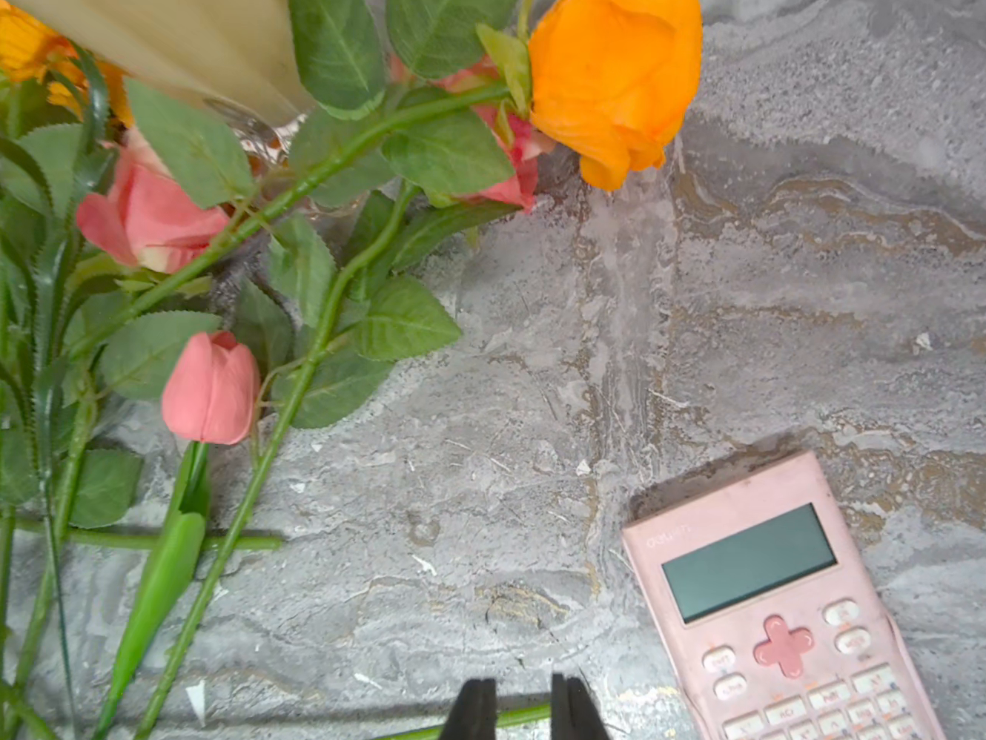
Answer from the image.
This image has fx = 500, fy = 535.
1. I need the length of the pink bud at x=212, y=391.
0.05 m
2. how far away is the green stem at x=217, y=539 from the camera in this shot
0.23 m
